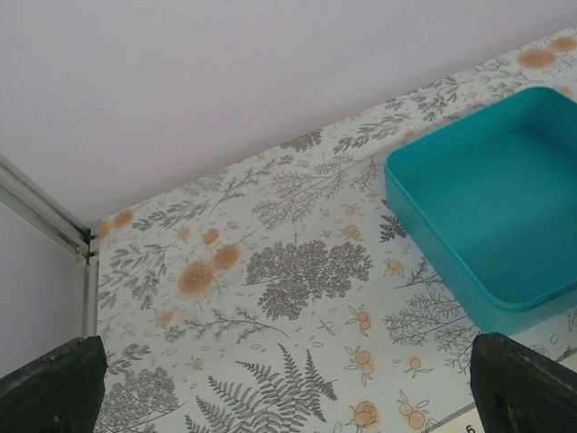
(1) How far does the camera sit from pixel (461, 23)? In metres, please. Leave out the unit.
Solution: 0.490
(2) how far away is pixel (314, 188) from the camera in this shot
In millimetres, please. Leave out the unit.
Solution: 462
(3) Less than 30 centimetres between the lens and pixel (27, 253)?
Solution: no
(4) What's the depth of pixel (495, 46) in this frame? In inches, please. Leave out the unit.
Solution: 20.8
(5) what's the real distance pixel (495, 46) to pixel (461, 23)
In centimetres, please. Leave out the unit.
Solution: 7.5
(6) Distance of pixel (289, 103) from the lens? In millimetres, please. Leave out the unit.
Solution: 499
